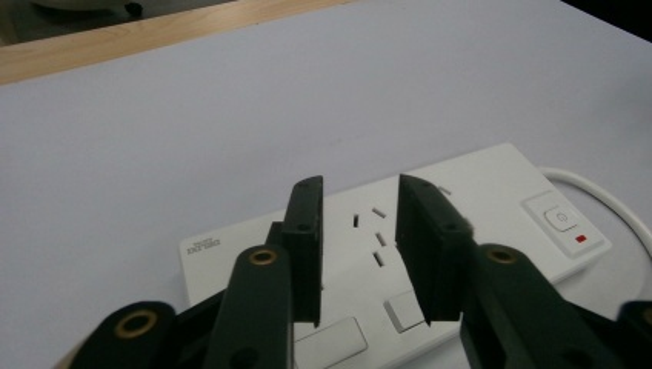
<question>Estimate how far from the lens the power strip near (492, 191) is. Answer in centimetres. Tell me briefly.</question>
<answer>19.4 cm or so.</answer>
<question>Camera-wise, the surface at (543, 292) or the surface at (96, 96), which is closer? Answer in a sentence.</question>
<answer>That's the surface at (543, 292).</answer>
